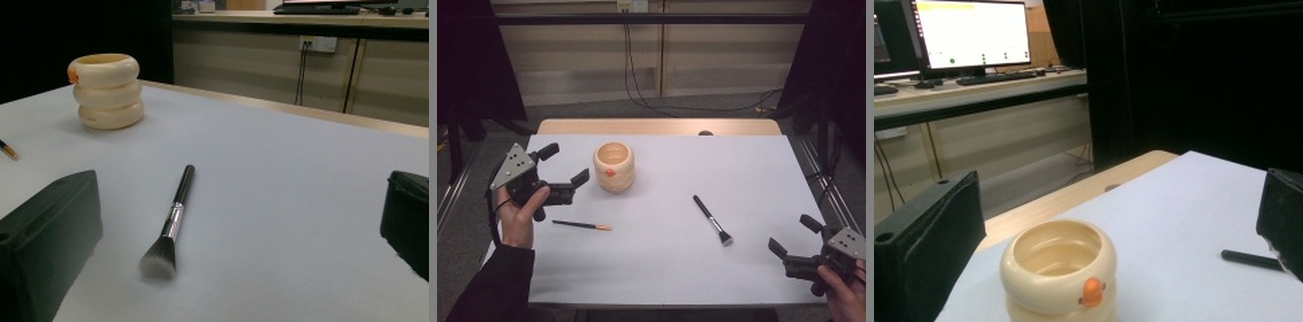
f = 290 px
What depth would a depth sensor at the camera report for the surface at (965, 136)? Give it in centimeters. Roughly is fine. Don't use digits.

one hundred forty-four centimetres

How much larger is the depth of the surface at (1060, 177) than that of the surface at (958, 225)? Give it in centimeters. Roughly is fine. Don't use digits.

two hundred two centimetres

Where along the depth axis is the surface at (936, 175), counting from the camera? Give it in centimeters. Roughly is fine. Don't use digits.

one hundred thirty-seven centimetres

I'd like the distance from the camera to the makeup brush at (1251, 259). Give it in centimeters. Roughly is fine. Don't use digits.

thirty-six centimetres

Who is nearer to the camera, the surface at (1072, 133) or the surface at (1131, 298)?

the surface at (1131, 298)

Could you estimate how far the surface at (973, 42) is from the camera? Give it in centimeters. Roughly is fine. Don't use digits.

one hundred sixty-one centimetres

